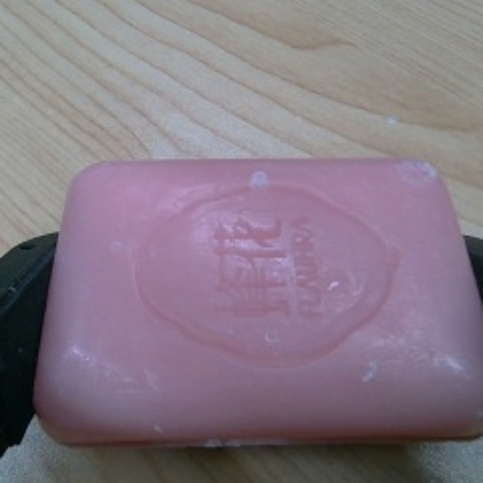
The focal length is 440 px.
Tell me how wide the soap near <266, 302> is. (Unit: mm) 47 millimeters.
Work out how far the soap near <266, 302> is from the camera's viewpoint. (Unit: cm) 6.8 centimeters.
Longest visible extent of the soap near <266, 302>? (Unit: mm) 71 millimeters.
